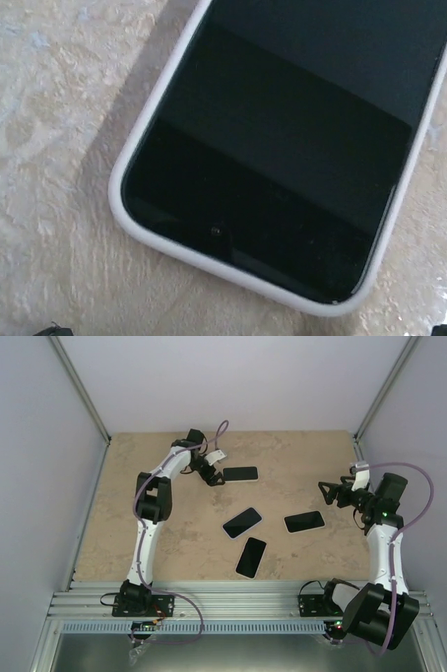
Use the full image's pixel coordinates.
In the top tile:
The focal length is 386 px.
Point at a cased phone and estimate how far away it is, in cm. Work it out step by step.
Position in the image: (295, 142)
Opposite edges: (166, 65), (417, 153)
Apparent size = √((417 − 166)² + (153 − 65)²) = 266 px
Physical size ≈ 7.6 cm
Distance from the camera = focal length × physical size ÷ apparent size = 386 × 7.6 ÷ 266 = 11.0 cm
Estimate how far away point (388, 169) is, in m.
0.111
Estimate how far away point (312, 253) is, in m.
0.103
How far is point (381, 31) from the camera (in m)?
0.119
